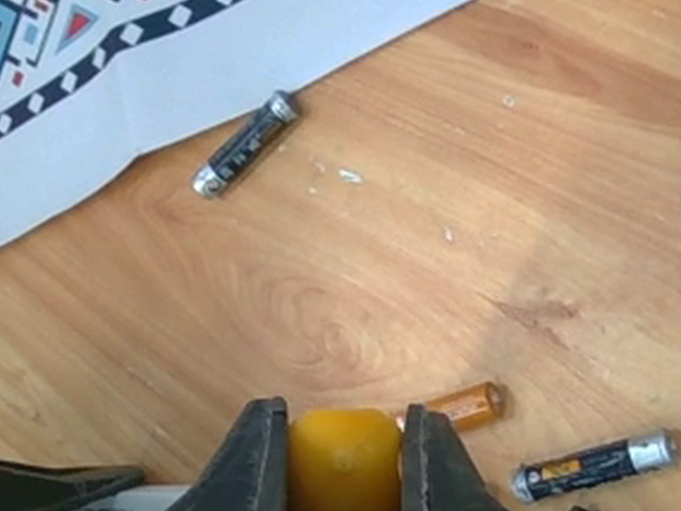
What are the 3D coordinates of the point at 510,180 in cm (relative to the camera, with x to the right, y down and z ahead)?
(4.6, -2.0, 28.3)

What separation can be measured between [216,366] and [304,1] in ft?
0.39

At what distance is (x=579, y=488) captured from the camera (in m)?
0.26

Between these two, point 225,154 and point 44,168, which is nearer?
point 225,154

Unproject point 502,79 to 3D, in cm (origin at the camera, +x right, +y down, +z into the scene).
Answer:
(4.5, -4.8, 28.7)

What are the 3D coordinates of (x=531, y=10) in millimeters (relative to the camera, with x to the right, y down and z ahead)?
(52, -67, 285)

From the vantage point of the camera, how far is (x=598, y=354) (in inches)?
10.45

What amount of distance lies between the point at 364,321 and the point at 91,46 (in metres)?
0.14

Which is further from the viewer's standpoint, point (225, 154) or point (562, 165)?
point (225, 154)

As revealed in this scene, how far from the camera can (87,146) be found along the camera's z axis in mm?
360

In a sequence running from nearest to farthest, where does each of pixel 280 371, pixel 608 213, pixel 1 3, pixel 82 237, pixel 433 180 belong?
pixel 608 213, pixel 433 180, pixel 280 371, pixel 82 237, pixel 1 3

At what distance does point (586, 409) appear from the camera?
265 millimetres

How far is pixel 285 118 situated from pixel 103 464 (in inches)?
5.35

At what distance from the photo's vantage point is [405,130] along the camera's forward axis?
302 millimetres

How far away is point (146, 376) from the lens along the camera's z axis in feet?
1.13

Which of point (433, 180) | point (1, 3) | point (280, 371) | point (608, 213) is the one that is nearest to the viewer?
point (608, 213)

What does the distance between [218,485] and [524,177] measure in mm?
188

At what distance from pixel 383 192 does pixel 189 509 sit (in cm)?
20.9

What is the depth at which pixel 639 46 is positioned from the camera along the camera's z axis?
0.878ft

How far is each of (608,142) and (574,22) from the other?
34mm

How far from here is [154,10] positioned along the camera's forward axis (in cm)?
35.0

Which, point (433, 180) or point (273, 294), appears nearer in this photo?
point (433, 180)

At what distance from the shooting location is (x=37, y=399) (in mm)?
371
